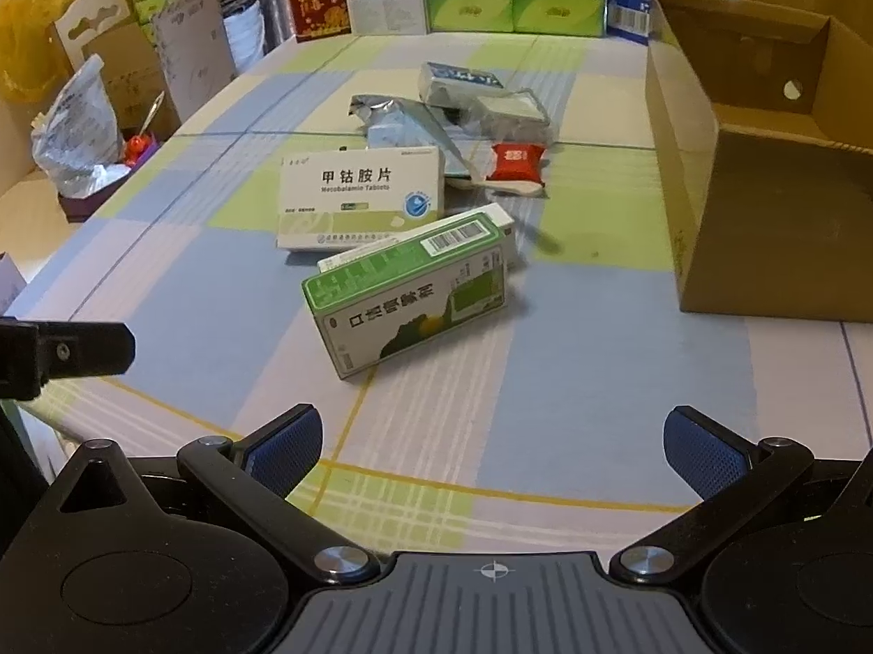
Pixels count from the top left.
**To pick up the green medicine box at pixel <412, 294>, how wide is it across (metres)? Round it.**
0.06 m

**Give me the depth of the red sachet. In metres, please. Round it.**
0.42 m

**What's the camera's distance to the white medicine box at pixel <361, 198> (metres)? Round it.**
0.35 m

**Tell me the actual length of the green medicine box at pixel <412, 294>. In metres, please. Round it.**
0.11 m

